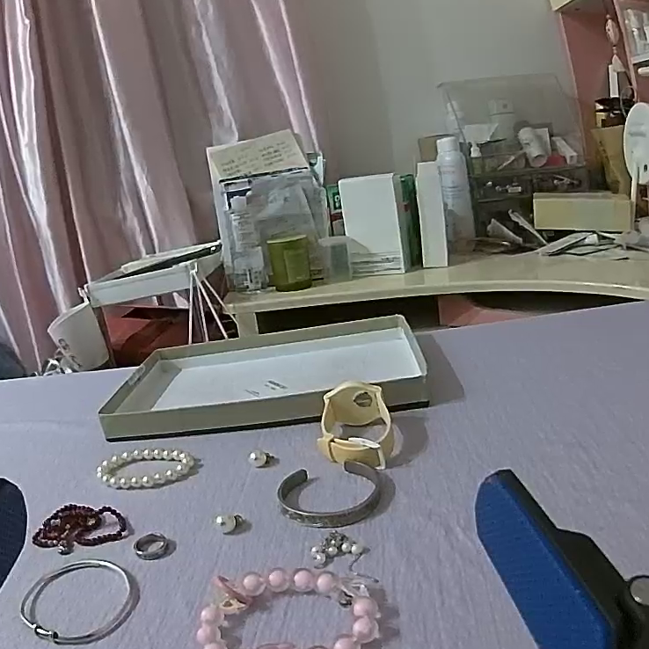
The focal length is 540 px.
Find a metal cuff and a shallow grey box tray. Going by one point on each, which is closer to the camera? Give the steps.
Metal cuff: pixel (333, 520), depth: about 30.6 cm
Shallow grey box tray: pixel (255, 381), depth: about 56.8 cm
Comparison: 30.6 < 56.8
Closer: metal cuff
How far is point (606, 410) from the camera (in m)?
0.35
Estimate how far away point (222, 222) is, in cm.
108.6
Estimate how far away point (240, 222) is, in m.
0.97
